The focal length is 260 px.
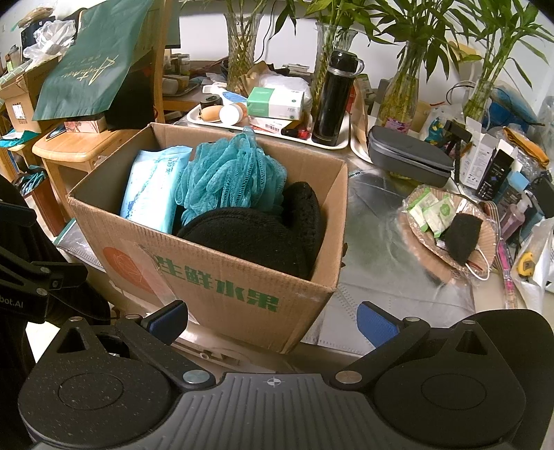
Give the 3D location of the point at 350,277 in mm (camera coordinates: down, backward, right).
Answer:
(55, -377, 114)

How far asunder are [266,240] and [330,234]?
0.059m

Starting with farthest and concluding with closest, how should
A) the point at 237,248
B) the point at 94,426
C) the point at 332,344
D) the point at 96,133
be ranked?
the point at 96,133 > the point at 332,344 > the point at 237,248 > the point at 94,426

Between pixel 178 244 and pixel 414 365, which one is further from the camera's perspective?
pixel 178 244

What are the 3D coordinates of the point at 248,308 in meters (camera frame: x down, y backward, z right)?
(0.057, -0.214, -0.021)

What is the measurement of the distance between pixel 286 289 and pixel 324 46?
62.9 cm

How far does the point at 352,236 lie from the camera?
0.427 meters

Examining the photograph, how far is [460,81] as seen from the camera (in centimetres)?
75.8

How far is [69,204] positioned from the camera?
190mm

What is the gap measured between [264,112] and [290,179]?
36.2 cm

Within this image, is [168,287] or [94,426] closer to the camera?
[94,426]

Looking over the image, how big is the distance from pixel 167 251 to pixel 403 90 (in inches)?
27.67

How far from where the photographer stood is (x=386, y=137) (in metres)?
0.516

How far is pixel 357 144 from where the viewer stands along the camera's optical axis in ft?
1.952

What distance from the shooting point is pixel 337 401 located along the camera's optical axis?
4.8cm

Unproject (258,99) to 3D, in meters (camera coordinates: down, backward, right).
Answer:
(-0.332, -0.549, -0.036)

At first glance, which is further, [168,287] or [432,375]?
[168,287]

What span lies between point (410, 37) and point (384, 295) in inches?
24.50

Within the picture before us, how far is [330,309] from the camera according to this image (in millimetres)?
338

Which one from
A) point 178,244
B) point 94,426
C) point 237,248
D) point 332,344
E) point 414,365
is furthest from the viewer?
point 332,344

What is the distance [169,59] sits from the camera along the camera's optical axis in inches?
38.22

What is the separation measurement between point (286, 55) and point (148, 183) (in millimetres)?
1110

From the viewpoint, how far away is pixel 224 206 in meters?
0.211
